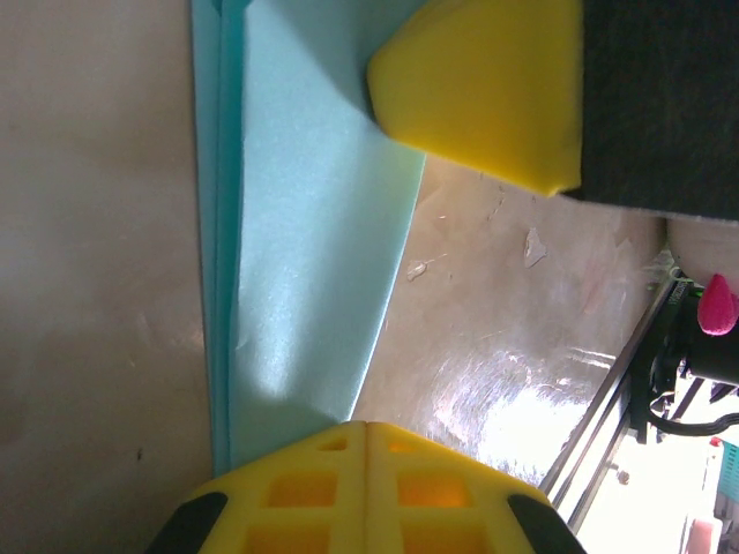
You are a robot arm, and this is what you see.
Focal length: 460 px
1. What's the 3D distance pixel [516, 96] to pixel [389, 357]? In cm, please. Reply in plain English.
Going straight from pixel [516, 96] to pixel [389, 357] covers 6.0cm.
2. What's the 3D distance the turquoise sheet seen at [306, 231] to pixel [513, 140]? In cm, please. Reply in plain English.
Going straight from the turquoise sheet seen at [306, 231] to pixel [513, 140] covers 3.7cm.
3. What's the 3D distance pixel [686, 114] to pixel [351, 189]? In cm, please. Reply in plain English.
Going straight from pixel [686, 114] to pixel [351, 189] covers 5.4cm.
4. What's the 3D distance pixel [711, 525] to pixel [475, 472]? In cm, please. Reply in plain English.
Going straight from pixel [711, 525] to pixel [475, 472] covers 72.7cm.
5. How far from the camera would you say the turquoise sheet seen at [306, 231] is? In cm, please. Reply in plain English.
The depth of the turquoise sheet seen at [306, 231] is 8.1cm.
